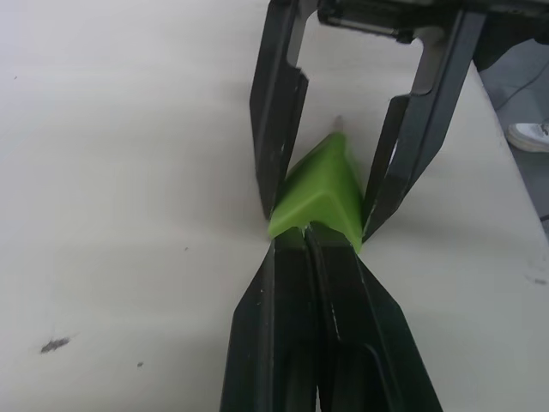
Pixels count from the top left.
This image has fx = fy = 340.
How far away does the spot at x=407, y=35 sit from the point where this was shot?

10.9 cm.

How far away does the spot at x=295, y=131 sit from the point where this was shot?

10.4 cm.

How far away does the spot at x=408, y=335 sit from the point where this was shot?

6.0 cm.

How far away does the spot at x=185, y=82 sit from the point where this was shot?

15.7 cm.

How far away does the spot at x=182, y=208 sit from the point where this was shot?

12.0 cm.

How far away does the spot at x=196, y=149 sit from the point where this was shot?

13.6 cm.

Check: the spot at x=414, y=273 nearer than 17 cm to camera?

Yes.

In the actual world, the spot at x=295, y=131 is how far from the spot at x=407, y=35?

4.9 cm.

